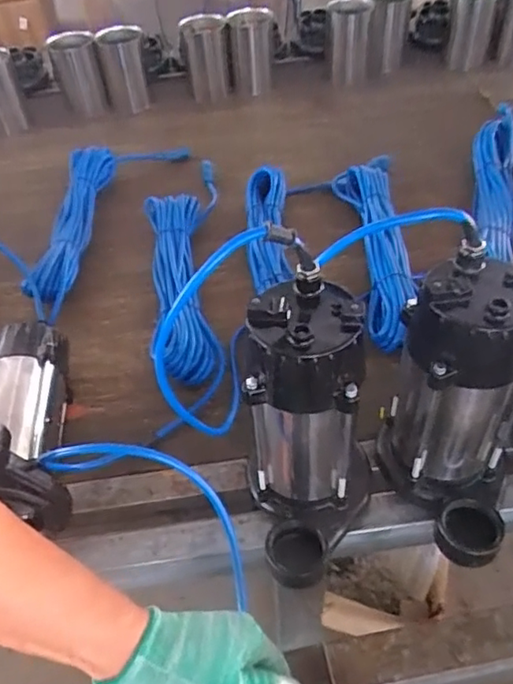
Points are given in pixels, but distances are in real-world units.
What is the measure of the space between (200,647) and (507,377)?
294mm

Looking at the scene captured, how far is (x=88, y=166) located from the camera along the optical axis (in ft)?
3.168

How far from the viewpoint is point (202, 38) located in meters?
1.123

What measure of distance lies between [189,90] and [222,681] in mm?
1175

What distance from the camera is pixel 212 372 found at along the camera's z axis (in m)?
0.688

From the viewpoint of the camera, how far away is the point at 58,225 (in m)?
0.838

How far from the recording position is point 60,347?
65.8cm

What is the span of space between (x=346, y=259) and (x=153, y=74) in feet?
2.373

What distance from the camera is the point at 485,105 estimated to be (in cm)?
105.0

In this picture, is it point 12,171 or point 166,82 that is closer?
point 12,171

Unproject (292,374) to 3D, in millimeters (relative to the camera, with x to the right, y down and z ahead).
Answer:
(27, 25, 437)

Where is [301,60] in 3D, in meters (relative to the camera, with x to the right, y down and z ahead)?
(0.095, -0.601, 1.268)

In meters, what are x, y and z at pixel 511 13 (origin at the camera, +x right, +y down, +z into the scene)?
(0.476, -0.615, 1.126)

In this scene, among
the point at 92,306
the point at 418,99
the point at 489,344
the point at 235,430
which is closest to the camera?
the point at 489,344

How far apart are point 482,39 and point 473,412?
934 millimetres

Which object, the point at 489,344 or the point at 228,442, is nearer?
the point at 489,344

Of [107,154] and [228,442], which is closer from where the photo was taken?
[228,442]

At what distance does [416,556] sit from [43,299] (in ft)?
2.988

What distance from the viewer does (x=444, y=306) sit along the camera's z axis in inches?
17.07

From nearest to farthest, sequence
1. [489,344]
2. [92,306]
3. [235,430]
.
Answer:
[489,344]
[235,430]
[92,306]

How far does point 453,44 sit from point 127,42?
0.634 m

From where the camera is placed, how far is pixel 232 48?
1.160 metres

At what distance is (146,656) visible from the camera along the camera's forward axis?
367mm
